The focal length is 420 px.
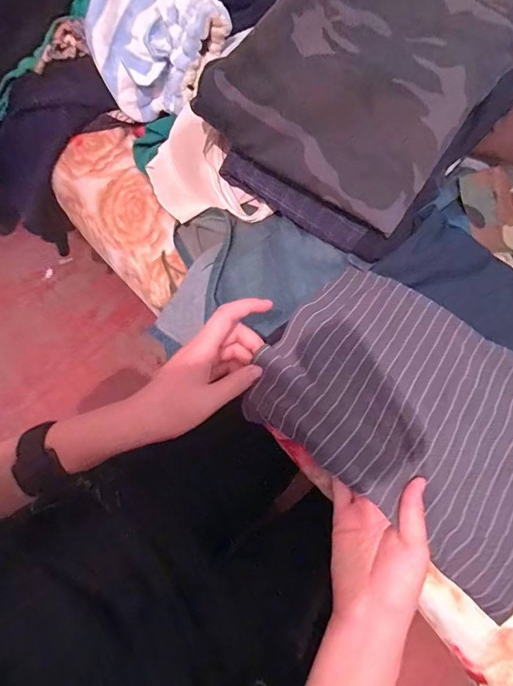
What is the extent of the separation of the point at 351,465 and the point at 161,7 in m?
0.665

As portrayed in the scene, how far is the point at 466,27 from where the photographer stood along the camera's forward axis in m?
0.449

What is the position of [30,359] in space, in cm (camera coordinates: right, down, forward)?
(-64.9, 4.2, 126.3)

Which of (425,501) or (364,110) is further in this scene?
(364,110)

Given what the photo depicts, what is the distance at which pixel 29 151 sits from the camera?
28.87 inches

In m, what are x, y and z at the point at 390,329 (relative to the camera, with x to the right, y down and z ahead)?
(0.146, -0.015, 0.449)

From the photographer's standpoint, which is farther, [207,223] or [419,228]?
[207,223]

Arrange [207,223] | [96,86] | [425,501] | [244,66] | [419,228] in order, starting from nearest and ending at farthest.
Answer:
[425,501]
[244,66]
[419,228]
[207,223]
[96,86]

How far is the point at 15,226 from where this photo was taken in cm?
142.3

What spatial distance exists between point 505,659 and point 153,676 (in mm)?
329

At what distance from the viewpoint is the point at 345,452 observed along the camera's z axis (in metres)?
0.357

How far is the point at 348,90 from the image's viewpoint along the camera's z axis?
0.445 meters

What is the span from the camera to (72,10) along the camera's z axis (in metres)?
0.631

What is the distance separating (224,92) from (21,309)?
3.757ft

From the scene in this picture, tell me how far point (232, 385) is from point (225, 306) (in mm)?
69

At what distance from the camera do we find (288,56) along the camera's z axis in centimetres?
43.8

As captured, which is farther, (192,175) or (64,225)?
(64,225)

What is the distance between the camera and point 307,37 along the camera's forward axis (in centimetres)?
44.5

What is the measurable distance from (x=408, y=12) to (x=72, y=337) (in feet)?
3.754

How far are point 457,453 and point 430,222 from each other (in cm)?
29.1

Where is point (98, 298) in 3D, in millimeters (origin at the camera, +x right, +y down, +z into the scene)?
(-479, -141, 1311)

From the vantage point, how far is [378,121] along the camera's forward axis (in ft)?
1.485

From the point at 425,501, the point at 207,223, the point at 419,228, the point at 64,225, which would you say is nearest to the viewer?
the point at 425,501
